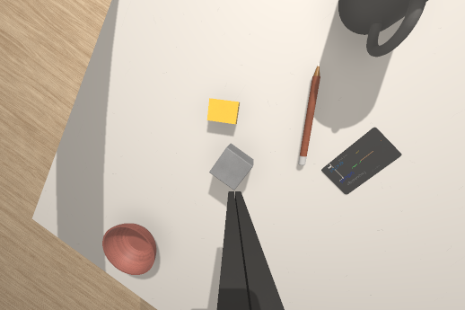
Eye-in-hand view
**Question:** Move the end effector until it points at the block seen at (x=223, y=110) — how far in each direction, sideways and vertical? Use a full sentence.
**Answer:** To line the gripper up with the block seen at (x=223, y=110), it should move 1.0 cm left and 6.8 cm up.

**Question:** what's the side-to-side gap from the fingers to the point at (x=455, y=188)
Use a full sentence.
**Answer:** The left-right offset of the point at (x=455, y=188) with respect to the end effector is 29.8 cm right.

**Question:** Operator question: how far should I jog the arm left/right and up/down to center on the bowl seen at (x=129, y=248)? Use a full sentence.
**Answer:** For a straight-on approach to the bowl, shift the end effector 19.3 cm left and 19.3 cm down.

**Question:** How far must the arm move sideways so the gripper is aligned with the card? Use a full sentence.
**Answer:** The sideways correction needed to align the end effector with the card is 18.1 cm right.

**Question:** What's the spacing between the jaw tips and the block seen at (x=232, y=166)? Use a full sentence.
**Answer:** The block seen at (x=232, y=166) sits 8.5 cm from the gripper's fingertips.

**Question:** Say which of the point at (x=127, y=17) and the pen is closer to the gripper's fingertips. Use a full sentence.
**Answer:** Relative to the fingertips, the closer of the point at (x=127, y=17) and the pen is the pen.

**Question:** Figure out if the end effector must move up or down in its own image frame to point at the point at (x=109, y=233). Use a full sentence.
**Answer:** Per the wrist feed, pointing the jaws at the point at (x=109, y=233) needs a move down.

**Question:** if the hand moves 20 cm straight ahead, does it still fall short of the card
(yes/no)
**Answer:** No

